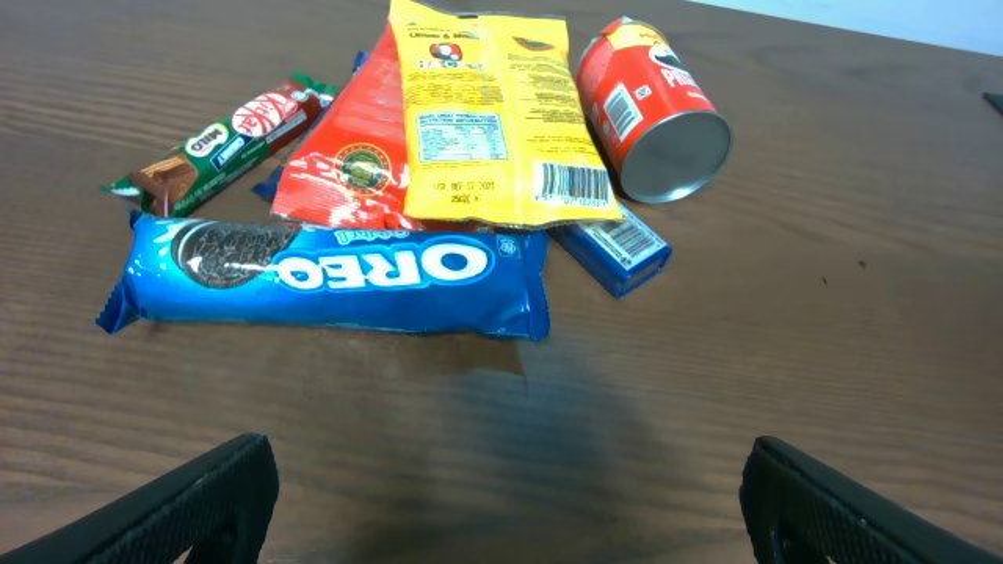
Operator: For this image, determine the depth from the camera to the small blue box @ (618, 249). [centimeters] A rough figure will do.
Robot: About 27 centimeters
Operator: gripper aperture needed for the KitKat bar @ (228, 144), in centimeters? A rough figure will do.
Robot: About 3 centimeters
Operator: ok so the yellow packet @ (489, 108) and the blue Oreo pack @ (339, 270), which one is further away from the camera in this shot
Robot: The yellow packet
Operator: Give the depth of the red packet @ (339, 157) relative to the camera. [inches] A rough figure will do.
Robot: About 10 inches
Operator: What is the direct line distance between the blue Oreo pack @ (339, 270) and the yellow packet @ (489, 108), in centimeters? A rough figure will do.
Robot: About 12 centimeters
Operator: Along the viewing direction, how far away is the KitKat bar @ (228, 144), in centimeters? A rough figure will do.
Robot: About 27 centimeters
